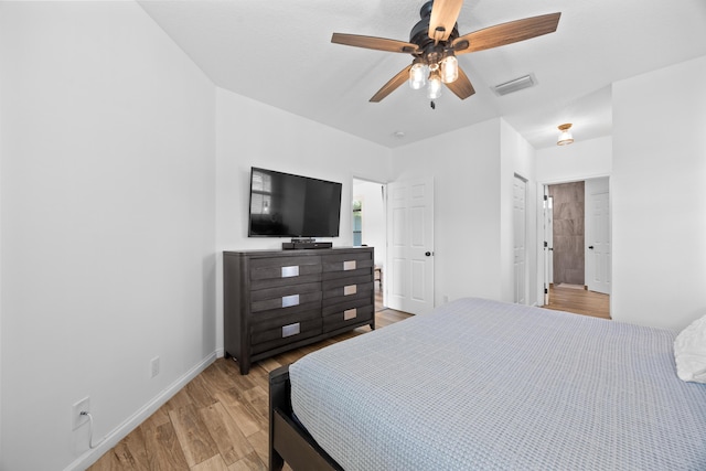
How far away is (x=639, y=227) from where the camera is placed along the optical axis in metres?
2.50

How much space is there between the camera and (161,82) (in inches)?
77.0

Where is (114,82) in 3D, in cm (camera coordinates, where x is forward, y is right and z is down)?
(159, -136, -87)

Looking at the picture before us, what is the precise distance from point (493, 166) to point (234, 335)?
11.0 ft

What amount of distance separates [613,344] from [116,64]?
306 cm

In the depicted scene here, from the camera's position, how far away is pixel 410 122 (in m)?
3.51

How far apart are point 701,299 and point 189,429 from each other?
3875 mm

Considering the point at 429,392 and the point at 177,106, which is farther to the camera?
the point at 177,106

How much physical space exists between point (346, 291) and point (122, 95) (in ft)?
8.08

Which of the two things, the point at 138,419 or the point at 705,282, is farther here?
the point at 705,282

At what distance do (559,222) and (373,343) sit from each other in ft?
22.8

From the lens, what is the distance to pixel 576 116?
328 centimetres

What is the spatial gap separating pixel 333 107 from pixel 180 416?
3.04 metres

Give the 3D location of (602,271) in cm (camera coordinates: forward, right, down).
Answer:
(548, 488, 71)

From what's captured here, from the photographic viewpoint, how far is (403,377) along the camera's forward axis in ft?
3.47

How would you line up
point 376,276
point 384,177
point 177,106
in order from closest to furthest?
point 177,106, point 384,177, point 376,276

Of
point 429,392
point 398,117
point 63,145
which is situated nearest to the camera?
point 429,392

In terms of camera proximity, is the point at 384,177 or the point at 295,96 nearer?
the point at 295,96

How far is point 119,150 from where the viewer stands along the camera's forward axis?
1.63 m

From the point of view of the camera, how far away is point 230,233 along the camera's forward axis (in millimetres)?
2768

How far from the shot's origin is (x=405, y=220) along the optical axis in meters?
4.29

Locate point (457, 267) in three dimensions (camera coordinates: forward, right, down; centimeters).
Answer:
(371, 138, 42)

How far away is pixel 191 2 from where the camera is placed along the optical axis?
5.64 feet
